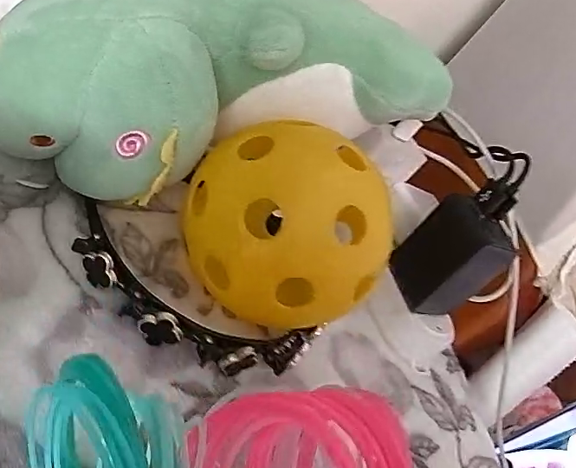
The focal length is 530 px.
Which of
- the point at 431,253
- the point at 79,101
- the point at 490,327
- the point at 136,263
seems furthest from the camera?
the point at 490,327

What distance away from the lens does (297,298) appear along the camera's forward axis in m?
0.200

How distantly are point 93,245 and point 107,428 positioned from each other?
0.124 metres

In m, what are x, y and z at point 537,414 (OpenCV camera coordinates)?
(0.240, 0.146, 0.432)

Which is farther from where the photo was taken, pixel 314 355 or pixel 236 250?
pixel 314 355

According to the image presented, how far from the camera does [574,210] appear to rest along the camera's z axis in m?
0.316

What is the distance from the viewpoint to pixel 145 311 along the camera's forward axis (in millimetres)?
196

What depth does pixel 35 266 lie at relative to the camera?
0.187 m

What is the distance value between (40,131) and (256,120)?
0.312 ft

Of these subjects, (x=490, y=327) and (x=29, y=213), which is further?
(x=490, y=327)

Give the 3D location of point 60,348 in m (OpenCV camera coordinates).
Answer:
(-0.080, 0.039, 0.169)

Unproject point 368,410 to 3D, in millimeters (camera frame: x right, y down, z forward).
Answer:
(21, 42, 124)

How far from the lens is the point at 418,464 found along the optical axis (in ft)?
0.824

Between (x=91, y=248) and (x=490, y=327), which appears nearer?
(x=91, y=248)

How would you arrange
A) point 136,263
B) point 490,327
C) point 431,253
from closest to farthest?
point 136,263
point 431,253
point 490,327

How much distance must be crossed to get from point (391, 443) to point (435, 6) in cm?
39.7

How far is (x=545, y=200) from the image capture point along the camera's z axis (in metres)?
0.329

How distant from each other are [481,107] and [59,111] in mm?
308

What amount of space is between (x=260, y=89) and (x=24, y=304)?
136mm

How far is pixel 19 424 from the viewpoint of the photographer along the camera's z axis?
14.0cm

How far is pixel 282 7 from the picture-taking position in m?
0.226

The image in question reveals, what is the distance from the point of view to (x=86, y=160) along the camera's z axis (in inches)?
7.68

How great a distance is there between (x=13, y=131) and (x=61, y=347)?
88 millimetres
